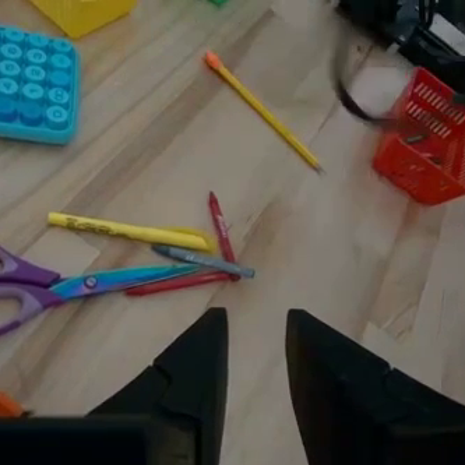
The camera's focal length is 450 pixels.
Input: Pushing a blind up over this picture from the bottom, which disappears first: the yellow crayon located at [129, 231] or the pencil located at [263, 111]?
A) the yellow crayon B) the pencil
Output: A)
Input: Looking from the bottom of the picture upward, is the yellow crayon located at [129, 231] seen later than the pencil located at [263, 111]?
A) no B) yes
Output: A)
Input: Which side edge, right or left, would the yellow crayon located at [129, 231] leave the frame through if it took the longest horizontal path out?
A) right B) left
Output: A)
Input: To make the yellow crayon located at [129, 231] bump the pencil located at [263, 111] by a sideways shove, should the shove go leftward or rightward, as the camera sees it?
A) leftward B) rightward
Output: B)
